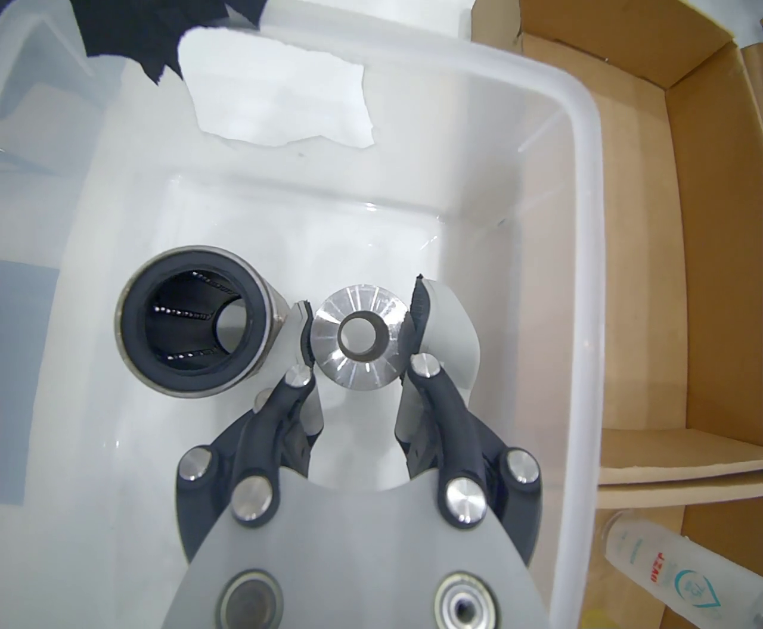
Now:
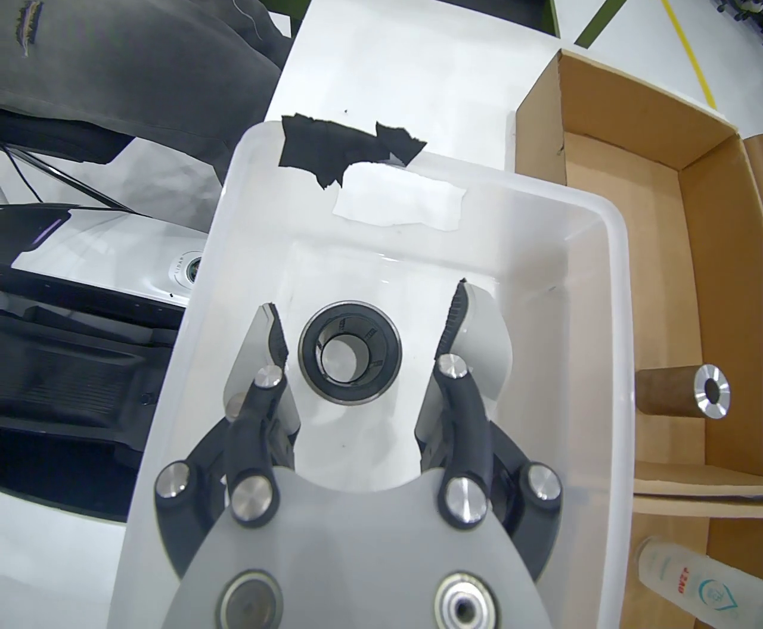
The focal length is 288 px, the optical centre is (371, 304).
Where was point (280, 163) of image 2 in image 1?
[87, 51]
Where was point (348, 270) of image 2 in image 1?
[248, 213]
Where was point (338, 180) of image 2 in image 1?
[171, 66]
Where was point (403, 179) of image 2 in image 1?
[266, 54]
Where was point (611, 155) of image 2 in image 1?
[589, 67]
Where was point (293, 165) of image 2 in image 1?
[104, 51]
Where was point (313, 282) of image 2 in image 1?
[202, 231]
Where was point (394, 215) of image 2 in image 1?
[282, 125]
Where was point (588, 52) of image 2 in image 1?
out of view
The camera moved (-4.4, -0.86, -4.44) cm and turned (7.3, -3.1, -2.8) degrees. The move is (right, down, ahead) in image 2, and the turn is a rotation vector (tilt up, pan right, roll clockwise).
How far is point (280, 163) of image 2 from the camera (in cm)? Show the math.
In image 1: (87, 51)
Lens distortion: too large to triangulate
Estimated depth ~ 15.2 cm
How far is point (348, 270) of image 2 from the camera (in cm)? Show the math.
In image 1: (248, 213)
Lens distortion: small
Without the rotation = (248, 213) rotated by (-7.3, 3.1, 2.8) degrees = (273, 248)
Shift in x = 273 - 348 = -75 px
Pixels from centre = 273 - 371 = -98 px
Depth = (focal length * move right - pixels from centre * move ahead) / shift = (288 * (-4.4) - (-98) * (-4.44)) / (-75) = (-1267.2 - 435.12) / (-75) = -1702.32 / (-75) = 22.7 cm
